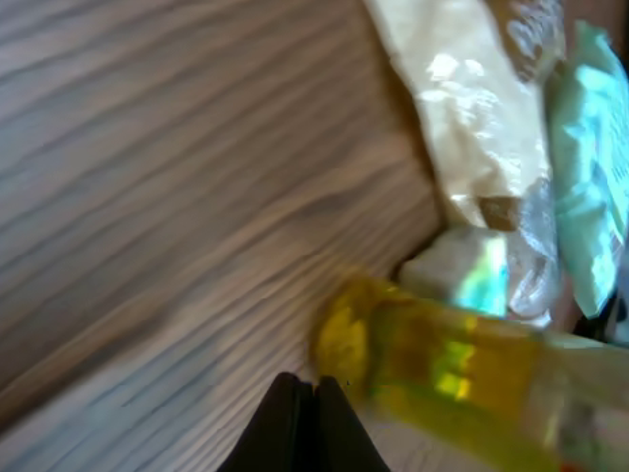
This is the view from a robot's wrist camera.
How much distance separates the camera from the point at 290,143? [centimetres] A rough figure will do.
approx. 12 centimetres
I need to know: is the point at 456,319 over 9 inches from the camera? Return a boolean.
false
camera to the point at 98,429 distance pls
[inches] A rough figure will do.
approx. 4 inches
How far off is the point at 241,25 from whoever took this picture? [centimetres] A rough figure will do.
approx. 11 centimetres
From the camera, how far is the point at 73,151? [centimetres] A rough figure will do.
approx. 8 centimetres
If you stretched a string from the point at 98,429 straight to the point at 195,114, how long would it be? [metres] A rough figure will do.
approx. 0.07 metres
